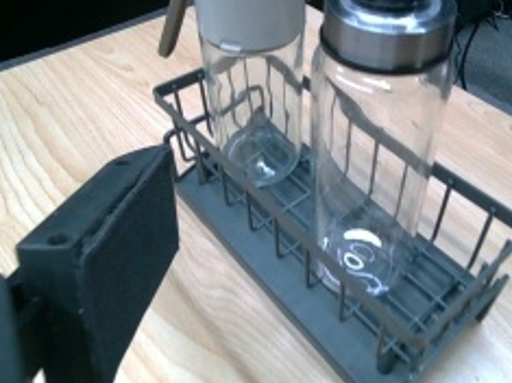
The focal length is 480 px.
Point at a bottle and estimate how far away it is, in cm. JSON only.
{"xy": [380, 66], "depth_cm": 17.0}
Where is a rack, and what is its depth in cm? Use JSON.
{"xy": [430, 303], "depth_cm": 27.9}
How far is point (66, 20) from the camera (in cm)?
144.2
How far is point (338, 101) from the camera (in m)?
0.183
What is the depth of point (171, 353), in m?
0.287
